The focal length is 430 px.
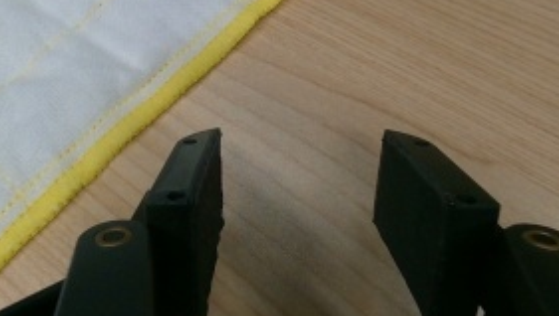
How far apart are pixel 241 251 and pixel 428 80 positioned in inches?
3.14

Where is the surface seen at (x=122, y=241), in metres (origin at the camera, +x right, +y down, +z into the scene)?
(-0.024, 0.013, 0.065)

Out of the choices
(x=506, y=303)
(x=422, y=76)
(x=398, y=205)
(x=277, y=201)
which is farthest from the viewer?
(x=422, y=76)

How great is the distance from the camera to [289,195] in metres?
0.121

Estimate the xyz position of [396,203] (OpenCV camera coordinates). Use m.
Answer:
(0.023, 0.009, 0.088)

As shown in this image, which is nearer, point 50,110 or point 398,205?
point 398,205

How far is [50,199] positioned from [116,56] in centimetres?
5.1

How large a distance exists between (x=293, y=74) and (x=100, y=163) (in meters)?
0.065

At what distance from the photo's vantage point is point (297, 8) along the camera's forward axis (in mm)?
152

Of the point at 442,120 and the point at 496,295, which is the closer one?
the point at 496,295

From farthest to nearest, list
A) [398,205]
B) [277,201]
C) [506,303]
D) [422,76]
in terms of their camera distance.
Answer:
1. [422,76]
2. [277,201]
3. [398,205]
4. [506,303]

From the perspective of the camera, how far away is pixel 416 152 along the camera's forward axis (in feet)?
0.281

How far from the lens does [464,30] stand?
0.149m

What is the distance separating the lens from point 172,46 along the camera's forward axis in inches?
5.55

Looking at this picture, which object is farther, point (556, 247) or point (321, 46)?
point (321, 46)

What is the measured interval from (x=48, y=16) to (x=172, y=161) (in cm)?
10.2

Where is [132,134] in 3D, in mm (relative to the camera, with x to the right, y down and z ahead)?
(-44, -7, 127)

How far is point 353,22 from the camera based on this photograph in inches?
5.88

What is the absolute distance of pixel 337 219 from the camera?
0.388 feet

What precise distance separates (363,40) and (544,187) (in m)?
0.070

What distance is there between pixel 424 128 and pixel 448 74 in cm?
2.3

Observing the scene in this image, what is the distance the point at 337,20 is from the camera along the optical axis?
0.150 m

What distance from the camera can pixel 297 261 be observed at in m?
0.113
